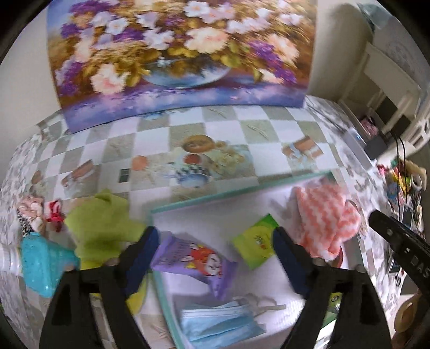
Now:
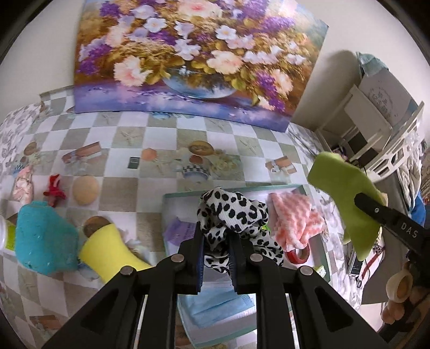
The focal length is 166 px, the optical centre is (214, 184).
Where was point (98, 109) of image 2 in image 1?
[90, 125]
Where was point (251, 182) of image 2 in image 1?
[264, 176]
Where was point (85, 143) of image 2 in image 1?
[80, 163]
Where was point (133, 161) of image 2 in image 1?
[124, 173]
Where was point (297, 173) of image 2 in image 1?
[324, 155]
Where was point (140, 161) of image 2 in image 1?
[130, 172]
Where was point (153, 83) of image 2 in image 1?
[134, 85]
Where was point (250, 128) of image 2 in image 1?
[259, 109]
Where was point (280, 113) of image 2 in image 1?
[292, 85]
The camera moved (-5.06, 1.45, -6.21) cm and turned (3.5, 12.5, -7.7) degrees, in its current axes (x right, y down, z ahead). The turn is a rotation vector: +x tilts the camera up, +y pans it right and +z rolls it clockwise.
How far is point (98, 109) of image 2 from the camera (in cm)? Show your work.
Match in image 1: (90, 125)
Lens distortion: too large to triangulate
Estimated depth ≈ 28.9 cm
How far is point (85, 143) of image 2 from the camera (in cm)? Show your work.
Match in image 1: (80, 163)
Lens distortion: too large to triangulate
Estimated depth ≈ 25.2 cm
